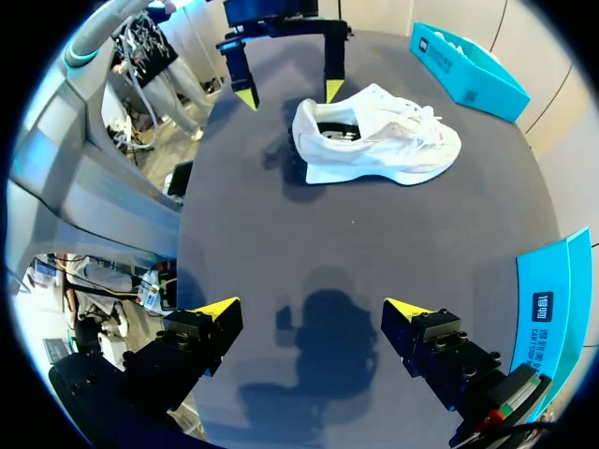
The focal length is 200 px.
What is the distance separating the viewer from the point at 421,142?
0.732 ft

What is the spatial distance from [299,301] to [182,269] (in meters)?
0.212

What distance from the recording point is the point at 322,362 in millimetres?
231

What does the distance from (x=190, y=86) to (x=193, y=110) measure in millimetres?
584

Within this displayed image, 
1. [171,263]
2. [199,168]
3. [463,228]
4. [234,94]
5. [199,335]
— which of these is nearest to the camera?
[199,335]

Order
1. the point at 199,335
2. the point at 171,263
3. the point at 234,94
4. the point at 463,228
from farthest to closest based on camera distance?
the point at 171,263 → the point at 234,94 → the point at 463,228 → the point at 199,335

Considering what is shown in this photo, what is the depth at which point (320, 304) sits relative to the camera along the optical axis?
0.254m

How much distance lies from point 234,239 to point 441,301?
1.089 feet

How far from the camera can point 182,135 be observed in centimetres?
145.3

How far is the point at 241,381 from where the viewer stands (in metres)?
0.229

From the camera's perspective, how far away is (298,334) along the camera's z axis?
0.806 feet

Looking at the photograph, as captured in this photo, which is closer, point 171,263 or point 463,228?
point 463,228

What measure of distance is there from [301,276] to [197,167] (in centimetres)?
30.3

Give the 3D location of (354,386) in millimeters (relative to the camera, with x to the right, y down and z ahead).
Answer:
(60, 227, 214)

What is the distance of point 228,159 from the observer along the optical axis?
33.7 cm

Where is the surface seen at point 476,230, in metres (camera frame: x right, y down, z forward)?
(0.284, 0.001, 0.254)

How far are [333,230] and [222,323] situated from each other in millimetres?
215

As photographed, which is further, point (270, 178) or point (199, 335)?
point (270, 178)

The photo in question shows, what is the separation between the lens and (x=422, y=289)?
244 mm

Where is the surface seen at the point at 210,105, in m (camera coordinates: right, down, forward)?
(-0.910, -1.109, 1.316)

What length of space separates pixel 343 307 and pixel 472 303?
0.718 feet

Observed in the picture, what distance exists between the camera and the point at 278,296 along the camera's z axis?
26.2 centimetres
